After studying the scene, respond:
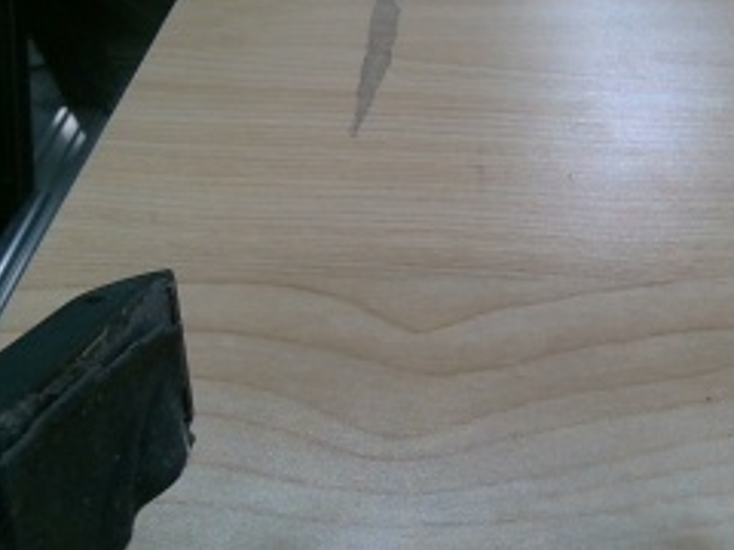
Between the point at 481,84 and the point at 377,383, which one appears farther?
the point at 481,84

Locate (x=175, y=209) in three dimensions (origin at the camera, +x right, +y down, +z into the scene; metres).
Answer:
(-0.046, -0.016, 0.171)

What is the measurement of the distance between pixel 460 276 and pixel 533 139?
0.053m

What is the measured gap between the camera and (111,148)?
0.189 meters

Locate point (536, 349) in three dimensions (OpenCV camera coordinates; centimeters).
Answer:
(3.5, 1.6, 13.4)

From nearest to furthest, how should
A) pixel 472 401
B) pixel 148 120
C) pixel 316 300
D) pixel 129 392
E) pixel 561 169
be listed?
pixel 129 392, pixel 472 401, pixel 316 300, pixel 561 169, pixel 148 120

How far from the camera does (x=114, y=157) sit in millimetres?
186

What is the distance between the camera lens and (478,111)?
18.7 centimetres

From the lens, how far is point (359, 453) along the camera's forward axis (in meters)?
0.123

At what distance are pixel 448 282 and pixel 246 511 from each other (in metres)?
0.063

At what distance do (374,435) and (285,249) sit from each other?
0.053 meters

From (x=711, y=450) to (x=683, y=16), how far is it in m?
0.160

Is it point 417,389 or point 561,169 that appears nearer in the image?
point 417,389

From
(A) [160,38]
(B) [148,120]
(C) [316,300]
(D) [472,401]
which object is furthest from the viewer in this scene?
(A) [160,38]

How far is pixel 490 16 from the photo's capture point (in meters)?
0.220

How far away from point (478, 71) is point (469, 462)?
4.97 inches

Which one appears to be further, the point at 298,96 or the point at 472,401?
the point at 298,96

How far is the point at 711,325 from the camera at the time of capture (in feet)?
0.438

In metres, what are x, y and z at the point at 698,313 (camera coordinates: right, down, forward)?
(0.072, 0.008, 0.136)

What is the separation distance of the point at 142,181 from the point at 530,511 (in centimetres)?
12.6

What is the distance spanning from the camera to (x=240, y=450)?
0.414ft

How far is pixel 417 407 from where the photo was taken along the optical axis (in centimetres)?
12.8

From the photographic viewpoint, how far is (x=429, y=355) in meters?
0.136
